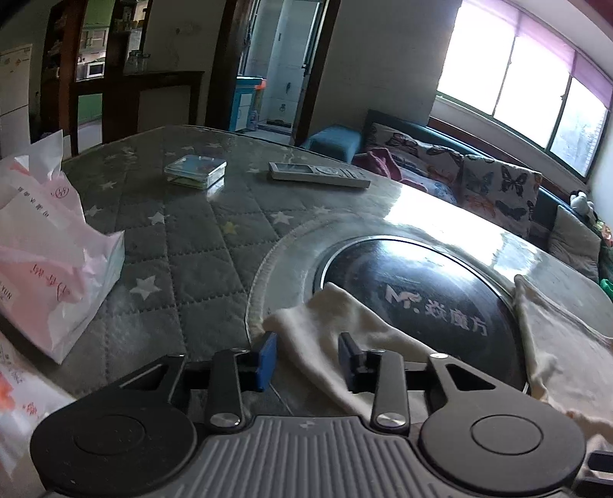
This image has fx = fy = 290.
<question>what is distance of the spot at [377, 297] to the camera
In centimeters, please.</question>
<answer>Depth: 23.3 centimeters.</answer>
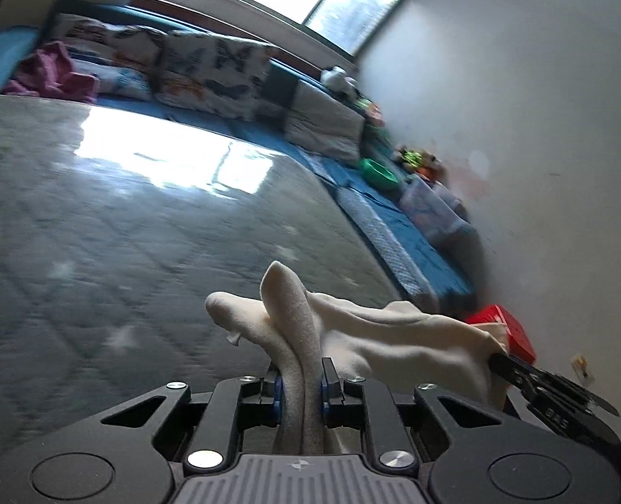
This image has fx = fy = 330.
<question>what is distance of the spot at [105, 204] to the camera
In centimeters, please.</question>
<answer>Depth: 26.2 centimeters.</answer>
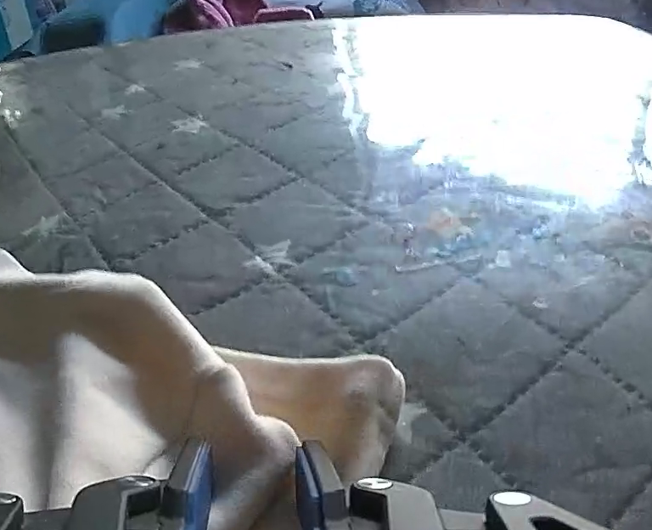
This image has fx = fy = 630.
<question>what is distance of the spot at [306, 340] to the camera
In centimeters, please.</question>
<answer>Depth: 22.5 centimeters.</answer>
